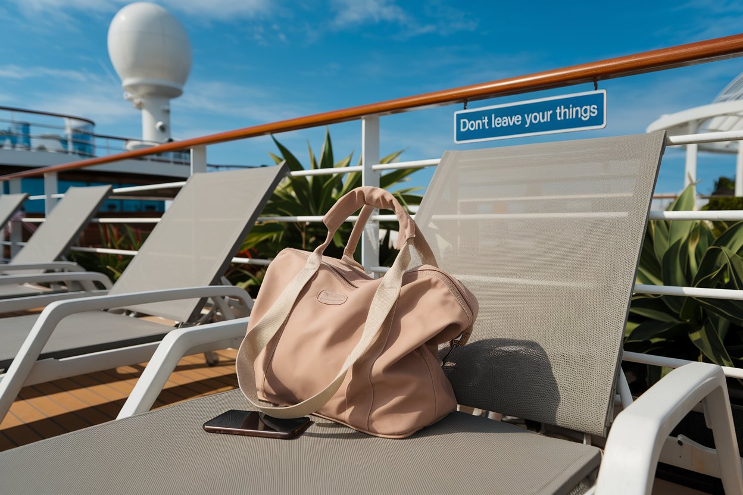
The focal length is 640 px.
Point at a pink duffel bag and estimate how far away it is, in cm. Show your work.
Location: (354, 332)
Endpoints: (245, 394), (452, 278)
Size in pixels = √((452 - 245)² + (394 - 278)²) = 237 px
Actual size ≈ 36.7 cm
Depth = focal length × actual size / size in pixels = 640 × 36.7 / 237 = 99.1 cm
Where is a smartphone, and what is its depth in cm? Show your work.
Location: (256, 425)
Endpoints: (204, 423), (311, 423)
Size in pixels = 311 - 204 = 107 px
Actual size ≈ 16.2 cm
Depth = focal length × actual size / size in pixels = 640 × 16.2 / 107 = 96.9 cm
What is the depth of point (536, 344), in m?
1.07
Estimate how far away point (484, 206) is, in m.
1.27
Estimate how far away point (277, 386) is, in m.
1.03
